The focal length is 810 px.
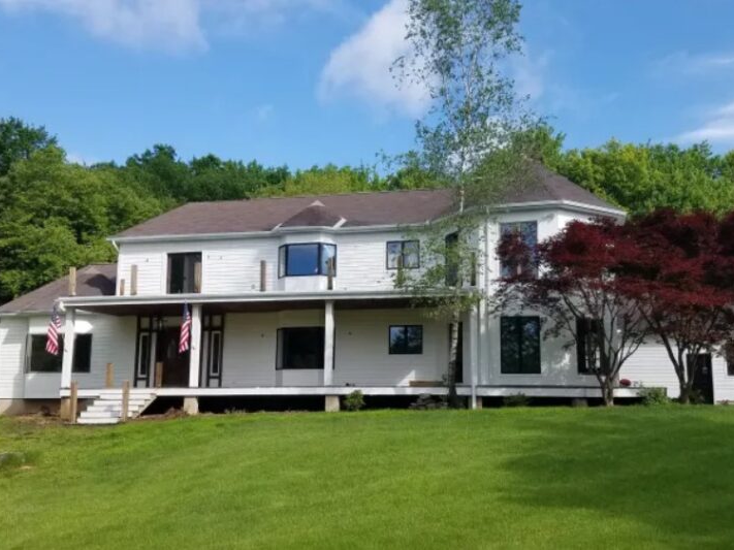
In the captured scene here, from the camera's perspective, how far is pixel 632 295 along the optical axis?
20.5 meters

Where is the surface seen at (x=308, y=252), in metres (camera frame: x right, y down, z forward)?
(-2.00, -0.78, 27.79)

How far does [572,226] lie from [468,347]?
6.22 meters

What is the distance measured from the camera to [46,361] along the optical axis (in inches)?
1174

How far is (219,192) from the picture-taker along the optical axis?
63.1 metres

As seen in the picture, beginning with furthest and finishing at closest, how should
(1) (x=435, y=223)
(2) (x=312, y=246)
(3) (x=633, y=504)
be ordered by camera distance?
(2) (x=312, y=246), (1) (x=435, y=223), (3) (x=633, y=504)

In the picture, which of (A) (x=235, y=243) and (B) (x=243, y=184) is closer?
(A) (x=235, y=243)

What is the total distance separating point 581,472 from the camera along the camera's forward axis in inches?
460

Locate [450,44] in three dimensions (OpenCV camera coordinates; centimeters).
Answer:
(245, -674, 2359)

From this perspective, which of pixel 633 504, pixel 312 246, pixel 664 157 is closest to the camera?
pixel 633 504

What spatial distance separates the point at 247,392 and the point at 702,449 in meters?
15.4

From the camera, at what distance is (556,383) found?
24.9 metres

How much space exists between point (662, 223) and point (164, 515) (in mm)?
15850

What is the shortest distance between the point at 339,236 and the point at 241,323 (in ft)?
15.4

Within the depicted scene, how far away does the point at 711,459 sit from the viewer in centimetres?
1200

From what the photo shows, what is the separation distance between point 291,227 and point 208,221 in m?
4.46

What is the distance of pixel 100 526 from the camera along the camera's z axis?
37.3 feet

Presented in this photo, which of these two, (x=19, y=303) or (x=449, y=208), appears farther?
(x=19, y=303)

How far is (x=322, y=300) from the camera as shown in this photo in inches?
1009

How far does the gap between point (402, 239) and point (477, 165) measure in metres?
5.28

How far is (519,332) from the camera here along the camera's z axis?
25351 millimetres

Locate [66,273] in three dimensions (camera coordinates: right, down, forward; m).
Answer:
(-14.17, -0.05, 39.02)
